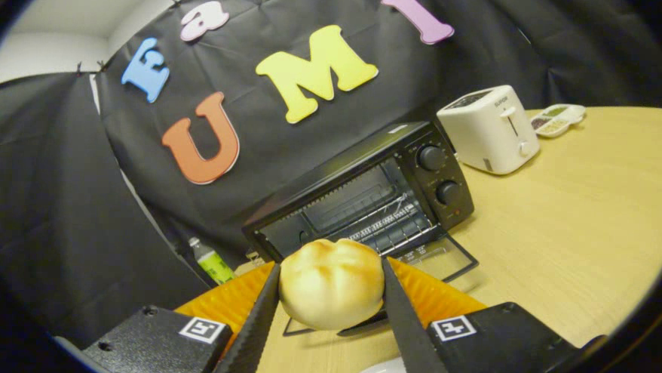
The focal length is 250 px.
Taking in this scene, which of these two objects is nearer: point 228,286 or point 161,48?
point 228,286

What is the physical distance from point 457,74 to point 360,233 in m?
0.684

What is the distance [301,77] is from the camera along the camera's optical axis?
2.414 feet

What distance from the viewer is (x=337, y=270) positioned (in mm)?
122

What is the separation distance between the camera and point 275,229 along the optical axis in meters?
0.396

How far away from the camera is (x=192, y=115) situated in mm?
783

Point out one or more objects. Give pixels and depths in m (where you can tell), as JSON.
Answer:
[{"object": "wooden table", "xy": [597, 223]}, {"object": "green bottle", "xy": [210, 261], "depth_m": 0.534}, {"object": "white pop-up toaster", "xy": [491, 127], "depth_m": 0.348}, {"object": "small white divided dish", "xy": [558, 118]}, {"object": "orange ribbed plate", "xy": [227, 303], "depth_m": 0.095}, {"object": "black toaster oven", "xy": [364, 193], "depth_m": 0.554}]

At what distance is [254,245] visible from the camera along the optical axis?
36.9cm

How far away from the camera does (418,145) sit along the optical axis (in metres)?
0.316

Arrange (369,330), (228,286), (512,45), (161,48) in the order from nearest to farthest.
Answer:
(228,286), (369,330), (512,45), (161,48)

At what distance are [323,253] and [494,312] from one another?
0.320 feet

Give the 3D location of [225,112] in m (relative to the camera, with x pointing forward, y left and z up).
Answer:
(0.771, 0.372, 0.293)

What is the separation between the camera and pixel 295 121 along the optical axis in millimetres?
752

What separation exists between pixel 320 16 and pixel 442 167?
0.813 metres

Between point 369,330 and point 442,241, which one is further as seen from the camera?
point 442,241

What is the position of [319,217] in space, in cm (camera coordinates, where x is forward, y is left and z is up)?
(56.6, 2.7, -8.1)

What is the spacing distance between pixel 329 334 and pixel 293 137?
2.098ft

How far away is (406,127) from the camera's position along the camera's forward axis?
1.168 ft
